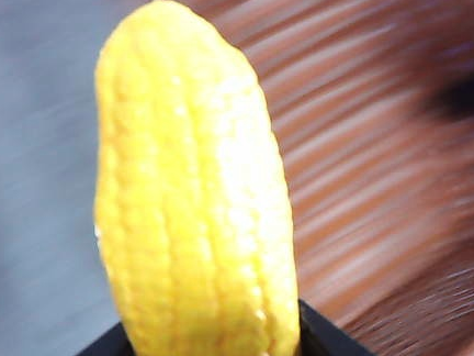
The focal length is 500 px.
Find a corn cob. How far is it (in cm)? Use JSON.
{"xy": [193, 251], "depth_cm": 9.3}
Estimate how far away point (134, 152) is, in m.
0.093
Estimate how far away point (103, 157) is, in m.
0.097
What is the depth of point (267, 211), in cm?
9.8
